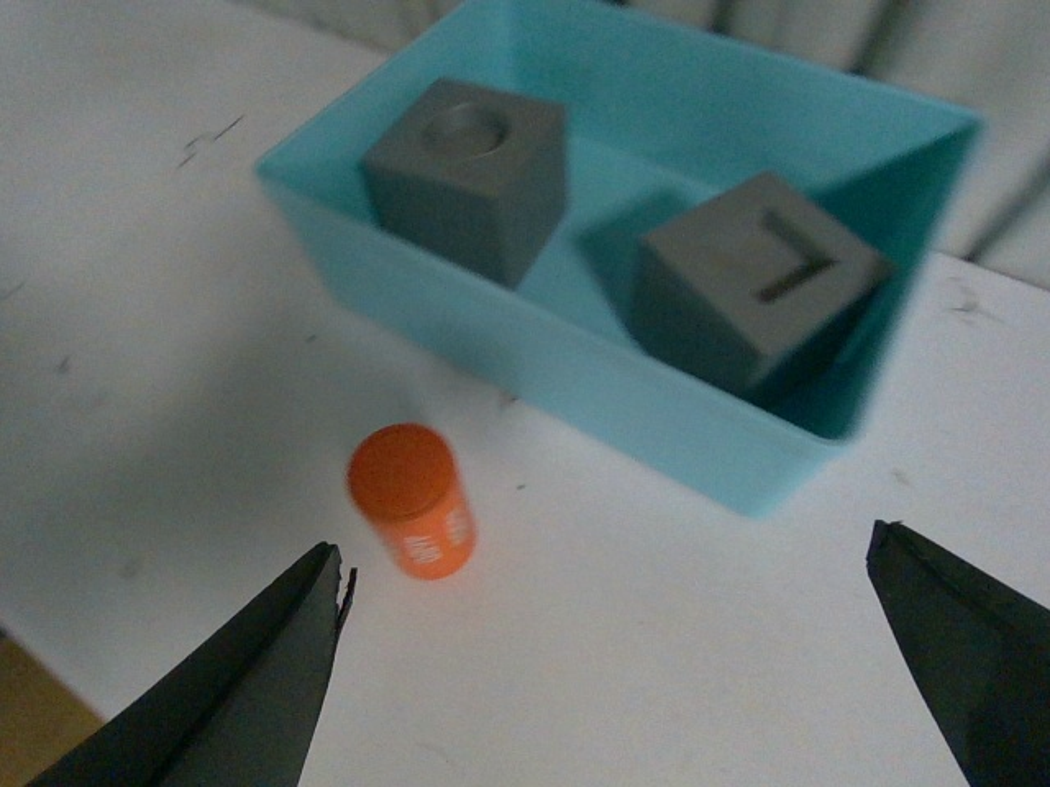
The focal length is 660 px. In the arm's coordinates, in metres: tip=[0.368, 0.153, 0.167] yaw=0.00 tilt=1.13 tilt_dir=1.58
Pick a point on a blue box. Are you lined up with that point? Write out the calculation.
Blue box: pixel (635, 89)
Where the gripper would land if lowered straight down: (549, 744)
Gap right in the picture ≈ 0.061 m
Gap up in the picture ≈ 0.391 m
Picture right, in the arm's axes = (cos(yaw), sin(yaw)) = (cos(0.00), sin(0.00)) = (1.000, 0.000)
Picture up, in the arm's axes = (-sin(yaw), cos(yaw)) = (0.000, 1.000)
Move = gap right × picture right + gap up × picture up = 0.061 × (1.000, 0.000) + 0.391 × (0.000, 1.000) = (0.061, 0.391) m
Target = tip + move = (0.368, 0.153) + (0.061, 0.391) = (0.429, 0.544) m
Length of the move = √(0.061² + 0.391²) = 0.396 m
Lined up (within 0.02 m)? 0.396 ≥ 0.02, so no
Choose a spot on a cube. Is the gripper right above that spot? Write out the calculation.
Cube: pixel (465, 176)
Where the gripper would land if lowered straight down: (549, 744)
Gap right in the picture ≈ -0.046 m
Gap up in the picture ≈ 0.269 m
Picture right, in the arm's axes = (cos(yaw), sin(yaw)) = (cos(0.00), sin(0.00)) = (1.000, 0.000)
Picture up, in the arm's axes = (-sin(yaw), cos(yaw)) = (0.000, 1.000)
Move = gap right × picture right + gap up × picture up = -0.046 × (1.000, 0.000) + 0.269 × (0.000, 1.000) = (-0.046, 0.269) m
Target = tip + move = (0.368, 0.153) + (-0.046, 0.269) = (0.322, 0.422) m
Length of the move = √((-0.046)² + 0.269²) = 0.273 m
Lined up (within 0.02 m)? 0.273 ≥ 0.02, so no
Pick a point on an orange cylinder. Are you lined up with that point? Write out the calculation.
Orange cylinder: pixel (402, 476)
Where the gripper would land if lowered straight down: (549, 744)
Gap right in the picture ≈ -0.061 m
Gap up in the picture ≈ 0.089 m
Picture right, in the arm's axes = (cos(yaw), sin(yaw)) = (cos(0.00), sin(0.00)) = (1.000, 0.000)
Picture up, in the arm's axes = (-sin(yaw), cos(yaw)) = (0.000, 1.000)
Move = gap right × picture right + gap up × picture up = -0.061 × (1.000, 0.000) + 0.089 × (0.000, 1.000) = (-0.061, 0.089) m
Target = tip + move = (0.368, 0.153) + (-0.061, 0.089) = (0.307, 0.242) m
Length of the move = √((-0.061)² + 0.089²) = 0.108 m
Lined up (within 0.02 m)? 0.108 ≥ 0.02, so no
